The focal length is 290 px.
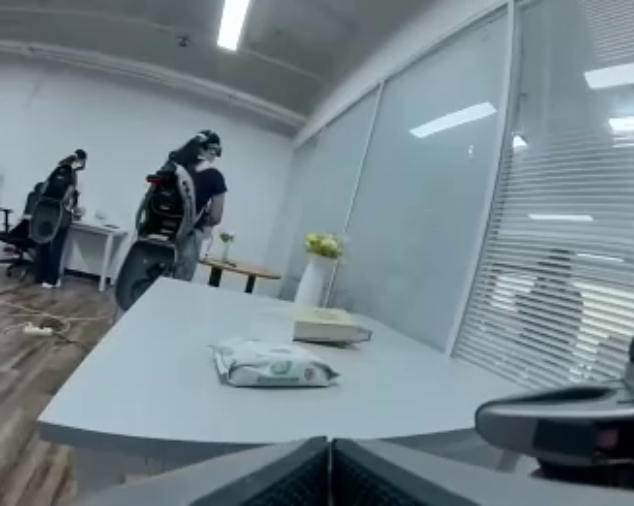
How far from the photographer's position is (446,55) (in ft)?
4.789

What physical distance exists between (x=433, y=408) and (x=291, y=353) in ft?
0.925

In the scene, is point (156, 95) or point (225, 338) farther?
point (156, 95)

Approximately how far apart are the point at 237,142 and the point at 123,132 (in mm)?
1572

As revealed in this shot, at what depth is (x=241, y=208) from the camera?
4108mm

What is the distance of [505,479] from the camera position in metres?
0.053

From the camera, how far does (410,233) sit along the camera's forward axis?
1399 millimetres

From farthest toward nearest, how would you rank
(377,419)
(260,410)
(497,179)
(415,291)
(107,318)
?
(107,318) > (415,291) > (497,179) > (377,419) > (260,410)

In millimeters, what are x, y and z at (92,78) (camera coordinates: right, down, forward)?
(-3080, -2503, 3276)

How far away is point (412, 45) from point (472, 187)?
4.591 ft

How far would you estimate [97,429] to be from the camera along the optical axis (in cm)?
21.4

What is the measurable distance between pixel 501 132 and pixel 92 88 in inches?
188.19

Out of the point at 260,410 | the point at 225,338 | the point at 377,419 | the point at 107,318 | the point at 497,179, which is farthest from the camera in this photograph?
the point at 107,318

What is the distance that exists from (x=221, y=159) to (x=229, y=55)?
4.767 feet

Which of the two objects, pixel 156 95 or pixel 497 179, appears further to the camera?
pixel 156 95

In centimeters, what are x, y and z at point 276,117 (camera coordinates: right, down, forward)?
(-56.2, -188.3, 393.1)

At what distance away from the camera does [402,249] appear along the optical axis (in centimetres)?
142.4

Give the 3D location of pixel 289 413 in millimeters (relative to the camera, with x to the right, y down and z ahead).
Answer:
(-38, 214, 353)

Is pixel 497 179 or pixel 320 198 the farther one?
pixel 320 198

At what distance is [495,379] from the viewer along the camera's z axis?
2.453 feet

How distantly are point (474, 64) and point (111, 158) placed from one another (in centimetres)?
412.8

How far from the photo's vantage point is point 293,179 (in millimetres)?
3728

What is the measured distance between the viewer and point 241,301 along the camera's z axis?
1056 millimetres
